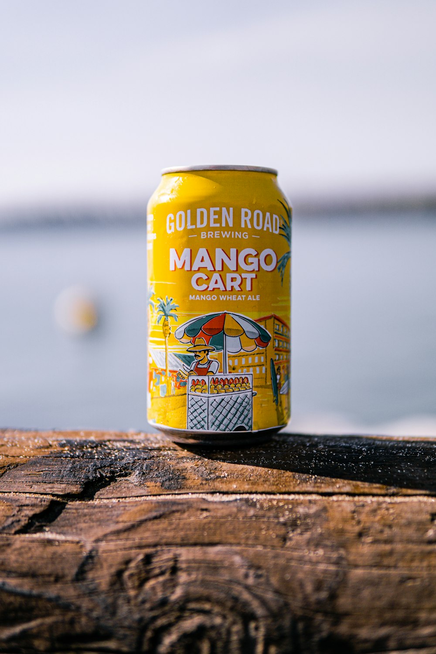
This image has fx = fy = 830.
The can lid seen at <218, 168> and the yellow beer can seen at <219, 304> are 6 centimetres apart.
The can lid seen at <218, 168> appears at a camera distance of 38 centimetres.
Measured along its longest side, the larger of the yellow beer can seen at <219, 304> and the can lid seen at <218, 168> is the yellow beer can.
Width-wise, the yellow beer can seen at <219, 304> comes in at 6 centimetres.
